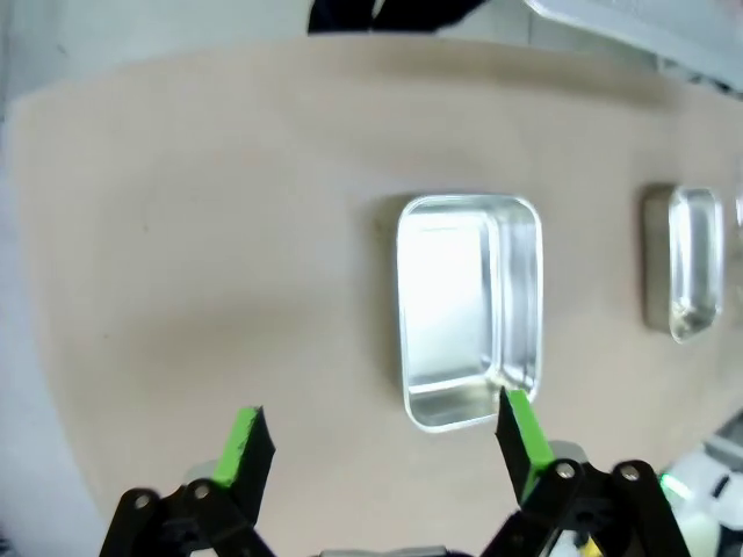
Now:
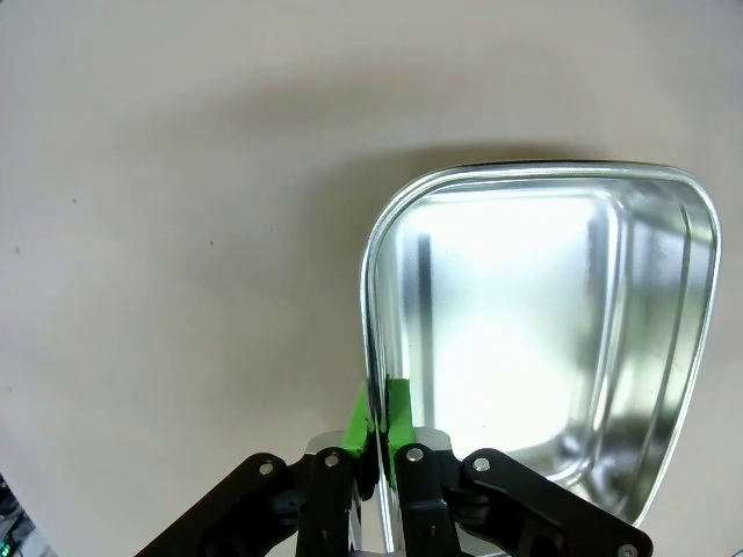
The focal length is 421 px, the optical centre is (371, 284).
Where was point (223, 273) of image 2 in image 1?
[294, 243]
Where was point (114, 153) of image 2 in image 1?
[233, 176]
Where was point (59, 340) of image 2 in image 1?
[172, 290]
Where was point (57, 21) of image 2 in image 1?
[190, 90]
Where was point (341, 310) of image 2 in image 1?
[355, 263]
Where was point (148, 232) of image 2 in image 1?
[251, 221]
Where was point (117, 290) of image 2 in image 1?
[226, 254]
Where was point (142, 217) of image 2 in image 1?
[249, 212]
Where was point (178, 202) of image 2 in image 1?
[272, 205]
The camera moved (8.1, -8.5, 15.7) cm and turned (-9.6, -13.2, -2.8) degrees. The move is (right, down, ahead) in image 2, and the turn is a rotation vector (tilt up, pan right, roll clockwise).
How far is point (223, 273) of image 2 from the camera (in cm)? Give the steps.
In image 1: (294, 243)
Lens distortion: small
Corrected for the turn = (294, 243) rotated by (9.6, 13.2, 2.8) degrees = (395, 169)
Shift in x = 395 - 223 = 172 px
Pixels from centre = 395 - 371 = 24 px
Depth = (focal length * move right - pixels from centre * move ahead) / shift = (421 * 8.1 - 24 * 15.7) / 172 = (3410.1 - 376.8) / 172 = 3033.3 / 172 = 17.6 cm
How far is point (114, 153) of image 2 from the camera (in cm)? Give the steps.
In image 1: (233, 176)
Lens distortion: too large to triangulate
Depth by eye: about 15.4 cm
